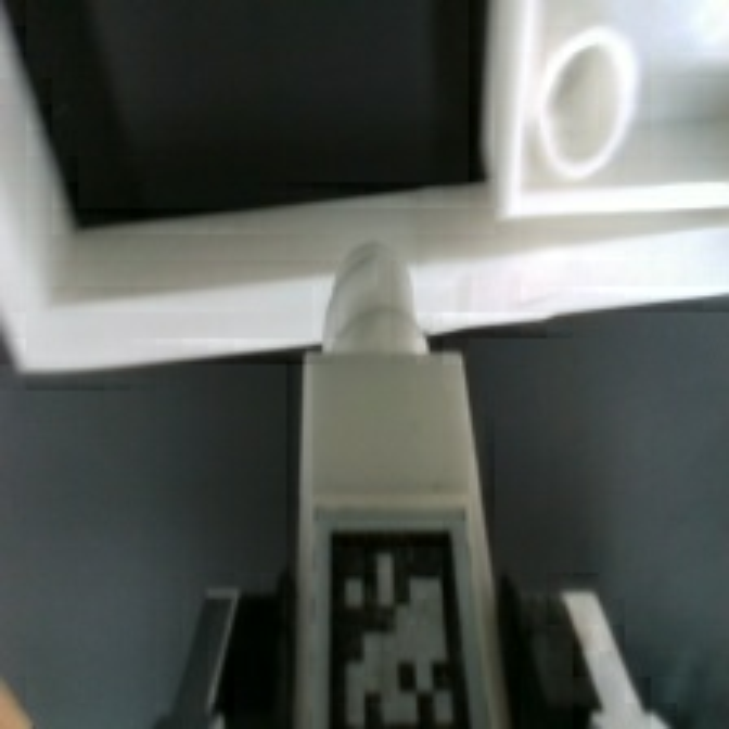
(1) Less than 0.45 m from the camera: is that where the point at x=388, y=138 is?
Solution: yep
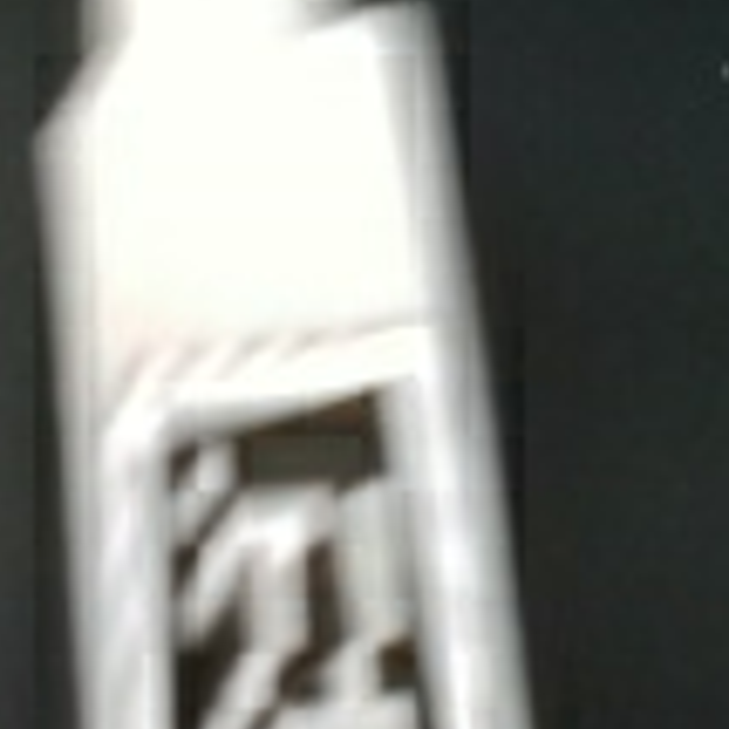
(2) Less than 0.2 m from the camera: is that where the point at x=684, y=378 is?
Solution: yep
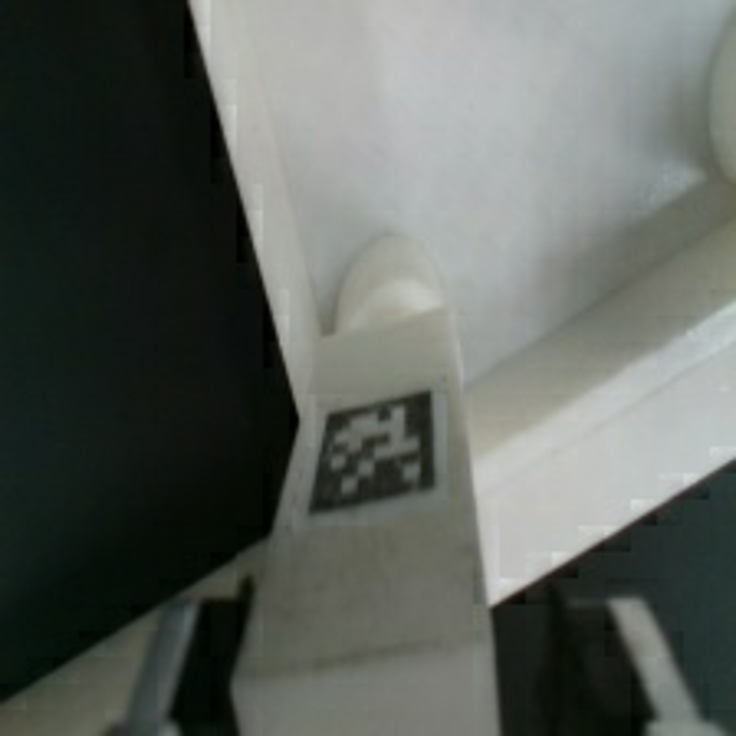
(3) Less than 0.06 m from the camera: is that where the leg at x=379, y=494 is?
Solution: nope
